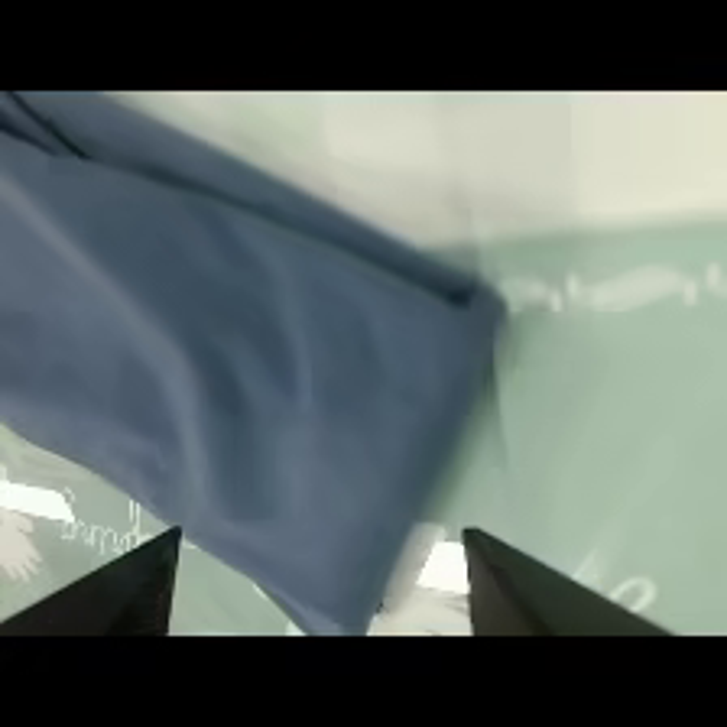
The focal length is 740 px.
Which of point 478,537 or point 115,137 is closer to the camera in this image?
point 478,537

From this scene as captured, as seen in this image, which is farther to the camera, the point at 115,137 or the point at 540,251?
the point at 115,137

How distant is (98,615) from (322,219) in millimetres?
171

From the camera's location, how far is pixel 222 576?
1.291 ft

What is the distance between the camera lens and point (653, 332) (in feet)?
0.696

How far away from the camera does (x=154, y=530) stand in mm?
414

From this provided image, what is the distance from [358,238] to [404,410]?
63 millimetres

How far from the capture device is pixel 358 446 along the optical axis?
11.06 inches

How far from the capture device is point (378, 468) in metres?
0.281

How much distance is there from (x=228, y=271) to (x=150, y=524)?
186 mm

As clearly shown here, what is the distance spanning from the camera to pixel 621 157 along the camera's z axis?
0.203m

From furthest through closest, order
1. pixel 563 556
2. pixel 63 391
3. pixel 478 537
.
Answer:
pixel 63 391 → pixel 563 556 → pixel 478 537

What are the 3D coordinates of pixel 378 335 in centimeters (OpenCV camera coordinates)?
(2.2, -2.4, 26.1)

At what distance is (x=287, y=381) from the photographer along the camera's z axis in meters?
0.285

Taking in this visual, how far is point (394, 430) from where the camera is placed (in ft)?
0.888

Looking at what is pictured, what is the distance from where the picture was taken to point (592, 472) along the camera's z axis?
0.239 meters

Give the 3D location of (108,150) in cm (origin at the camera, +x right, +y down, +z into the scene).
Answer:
(-8.8, -10.7, 31.5)

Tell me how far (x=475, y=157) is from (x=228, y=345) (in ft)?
0.382

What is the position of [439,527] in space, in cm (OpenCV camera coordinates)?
(4.8, 4.8, 28.7)

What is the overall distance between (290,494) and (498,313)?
116 millimetres

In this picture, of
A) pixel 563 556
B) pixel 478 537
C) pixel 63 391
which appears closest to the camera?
pixel 478 537

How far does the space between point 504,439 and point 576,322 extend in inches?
1.95

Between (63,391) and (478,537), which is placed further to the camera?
(63,391)
